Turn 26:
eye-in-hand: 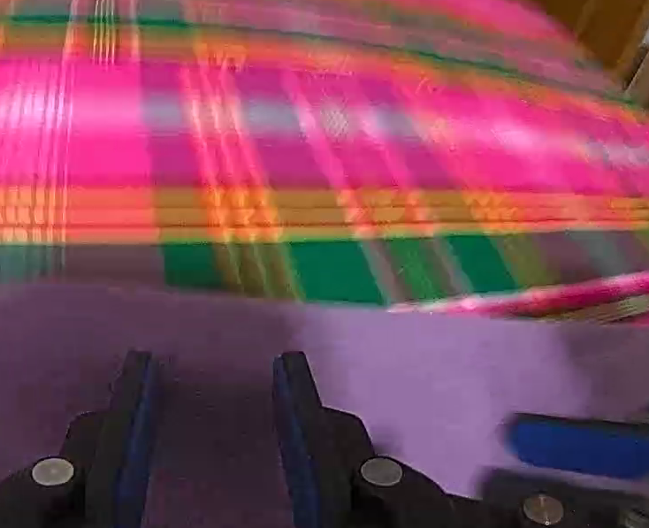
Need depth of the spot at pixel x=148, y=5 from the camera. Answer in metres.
around 0.296m
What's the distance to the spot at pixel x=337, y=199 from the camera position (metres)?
around 0.227m
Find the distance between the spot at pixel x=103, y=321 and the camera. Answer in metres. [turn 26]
around 0.128m
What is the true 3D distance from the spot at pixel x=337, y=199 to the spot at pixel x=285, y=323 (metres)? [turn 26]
around 0.092m
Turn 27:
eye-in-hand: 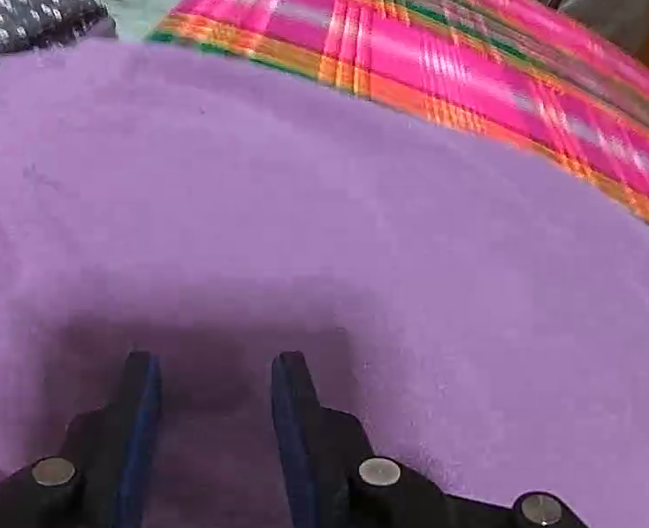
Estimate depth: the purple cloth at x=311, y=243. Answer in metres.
around 0.164m
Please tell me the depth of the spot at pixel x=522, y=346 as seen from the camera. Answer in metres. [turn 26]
around 0.181m
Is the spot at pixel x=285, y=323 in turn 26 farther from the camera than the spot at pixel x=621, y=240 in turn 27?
no
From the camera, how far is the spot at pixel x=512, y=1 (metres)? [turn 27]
around 0.559m
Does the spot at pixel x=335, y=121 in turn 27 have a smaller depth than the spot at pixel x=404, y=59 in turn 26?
yes
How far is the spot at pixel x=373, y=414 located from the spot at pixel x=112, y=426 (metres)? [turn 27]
around 0.072m
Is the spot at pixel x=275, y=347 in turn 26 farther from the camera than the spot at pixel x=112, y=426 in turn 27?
yes
